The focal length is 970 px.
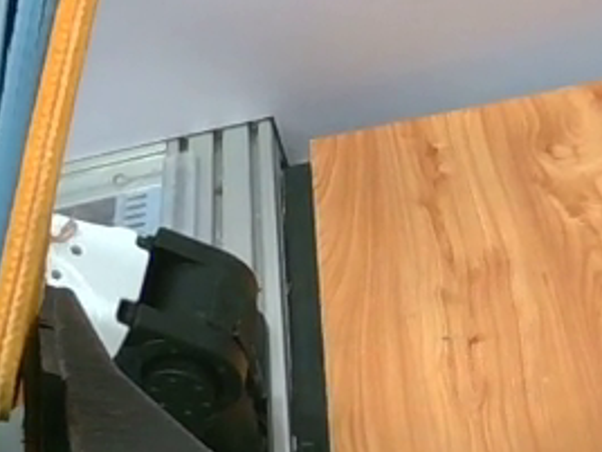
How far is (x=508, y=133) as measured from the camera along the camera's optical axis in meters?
0.739

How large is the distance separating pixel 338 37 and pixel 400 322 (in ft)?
0.789

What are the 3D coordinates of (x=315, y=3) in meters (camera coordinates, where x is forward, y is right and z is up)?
(0.739, 0.008, 0.166)

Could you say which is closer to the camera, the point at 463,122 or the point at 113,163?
the point at 463,122

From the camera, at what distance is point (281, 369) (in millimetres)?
632

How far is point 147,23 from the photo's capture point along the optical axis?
2.431 feet

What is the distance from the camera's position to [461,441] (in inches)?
22.43

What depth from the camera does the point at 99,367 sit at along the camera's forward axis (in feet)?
0.344

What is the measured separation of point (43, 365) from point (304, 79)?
69.4 cm

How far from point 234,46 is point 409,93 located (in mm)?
142

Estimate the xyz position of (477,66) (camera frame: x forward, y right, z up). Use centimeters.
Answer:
(78.4, 12.7, 12.2)

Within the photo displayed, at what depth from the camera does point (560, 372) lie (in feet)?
1.935

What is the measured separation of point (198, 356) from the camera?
0.474m

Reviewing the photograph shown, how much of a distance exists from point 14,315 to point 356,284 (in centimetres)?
55.7

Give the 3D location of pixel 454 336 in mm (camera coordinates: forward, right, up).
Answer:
(620, 86, -65)

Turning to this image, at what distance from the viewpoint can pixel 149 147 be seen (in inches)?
32.24

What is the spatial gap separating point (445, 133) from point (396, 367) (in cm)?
21.3

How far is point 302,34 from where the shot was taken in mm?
759

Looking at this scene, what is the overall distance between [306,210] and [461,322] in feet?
0.528
